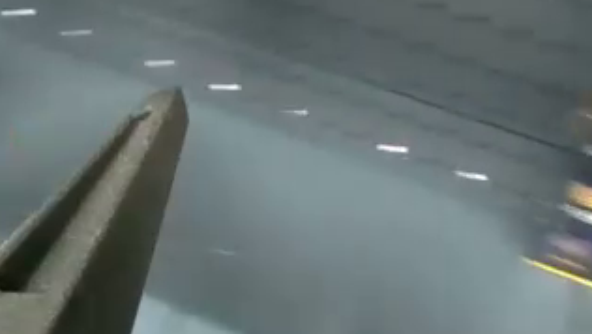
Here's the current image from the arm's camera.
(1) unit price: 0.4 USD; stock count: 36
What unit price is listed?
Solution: 0.4 USD
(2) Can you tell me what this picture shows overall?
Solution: It is a blurry, tilted view dominated by dull grey surfaces, with a row of small bright white marks running diagonally across it. A tapered grey-brown piece, probably a gripper finger, reaches in from the lower left. At the right edge there is a blurred patch of colours, including a yellow streak.
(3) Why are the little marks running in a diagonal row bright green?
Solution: Those little marks are white, not green.
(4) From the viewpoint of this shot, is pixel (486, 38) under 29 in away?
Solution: yes
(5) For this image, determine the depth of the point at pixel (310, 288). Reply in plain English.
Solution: The point at pixel (310, 288) sits about 13.5 in away.
